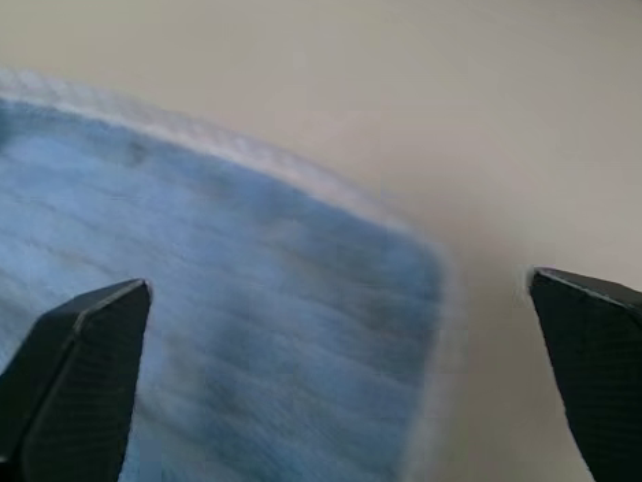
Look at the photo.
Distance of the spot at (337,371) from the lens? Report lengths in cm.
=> It's roughly 13.2 centimetres from the lens.
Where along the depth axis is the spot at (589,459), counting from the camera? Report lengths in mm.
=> Approximately 82 millimetres.
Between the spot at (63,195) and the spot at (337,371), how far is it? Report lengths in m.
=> Somewhere around 0.096 metres.
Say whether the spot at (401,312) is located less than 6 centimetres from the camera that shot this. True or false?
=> false
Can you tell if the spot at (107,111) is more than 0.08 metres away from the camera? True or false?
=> true
